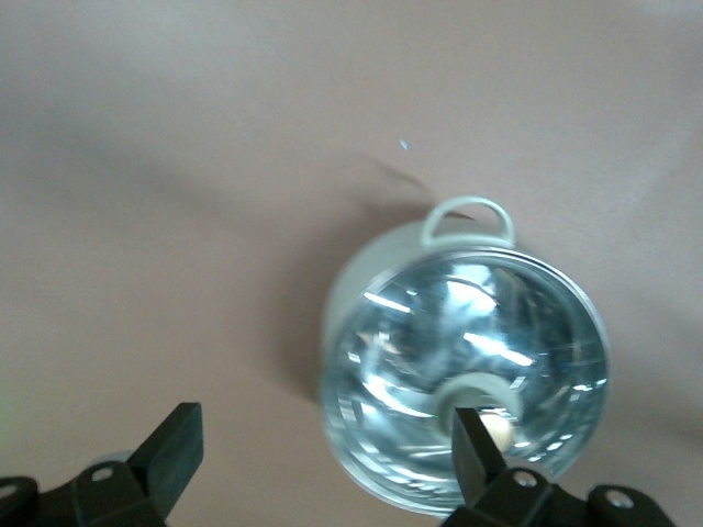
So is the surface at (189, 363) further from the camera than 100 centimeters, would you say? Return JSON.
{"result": false}
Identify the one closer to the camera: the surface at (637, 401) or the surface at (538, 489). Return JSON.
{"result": "surface at (538, 489)"}
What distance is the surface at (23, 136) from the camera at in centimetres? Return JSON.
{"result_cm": 41.7}
